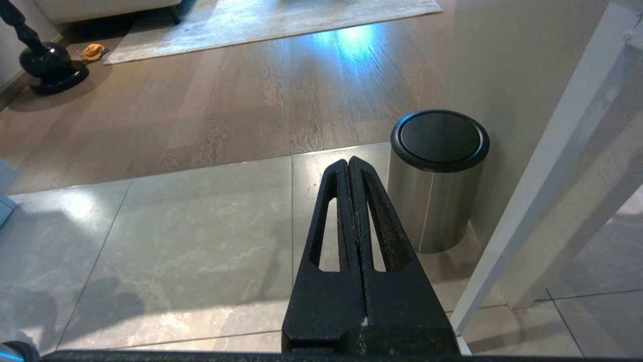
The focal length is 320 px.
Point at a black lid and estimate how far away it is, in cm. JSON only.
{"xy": [441, 138], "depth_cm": 69.9}
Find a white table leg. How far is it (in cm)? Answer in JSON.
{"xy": [552, 176], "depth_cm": 26.1}
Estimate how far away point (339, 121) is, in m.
1.249
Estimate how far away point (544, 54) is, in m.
0.504
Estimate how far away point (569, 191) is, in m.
0.502
